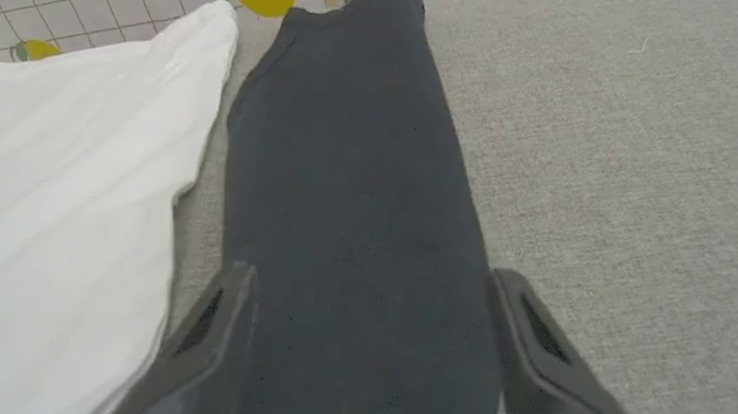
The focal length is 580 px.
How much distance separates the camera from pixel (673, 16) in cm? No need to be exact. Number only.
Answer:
27
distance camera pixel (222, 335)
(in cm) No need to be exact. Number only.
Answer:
9
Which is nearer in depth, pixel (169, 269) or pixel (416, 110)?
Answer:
pixel (169, 269)
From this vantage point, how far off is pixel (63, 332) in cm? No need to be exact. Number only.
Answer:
16
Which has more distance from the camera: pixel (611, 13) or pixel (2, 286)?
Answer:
pixel (611, 13)
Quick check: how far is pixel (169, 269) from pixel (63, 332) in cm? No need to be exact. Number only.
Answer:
3
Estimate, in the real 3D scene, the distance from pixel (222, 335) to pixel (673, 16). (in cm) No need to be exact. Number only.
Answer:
27
